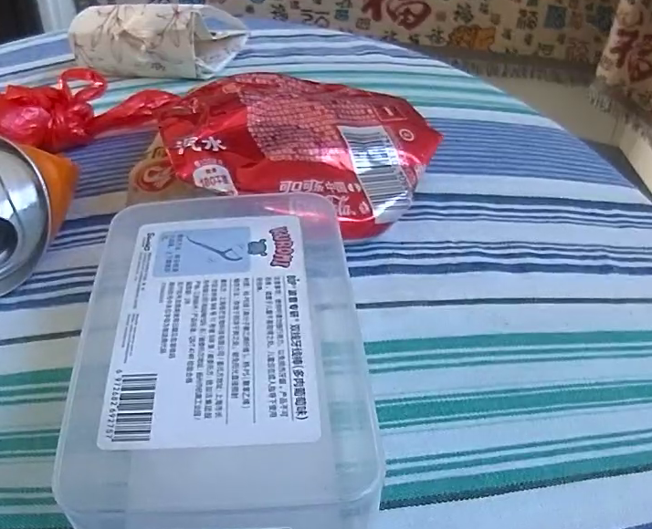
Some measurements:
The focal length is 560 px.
Estimate the camera's range to the red foil bag @ x=299, y=151. I need it in cm. Looks like 17.3 cm.
From the camera, how far is the small paper-wrapped roll @ x=144, y=38? I need it in cm. It's about 26.7 cm away.
Point x=452, y=202 and point x=461, y=100: which one is nearer to the camera? Point x=452, y=202 is the nearer one.
How far away from the viewer does point x=229, y=103 sit? I need it in cm. The depth is 17.8 cm.
Judging by depth only, is point x=639, y=308 nearer to the viewer than point x=474, y=164? yes
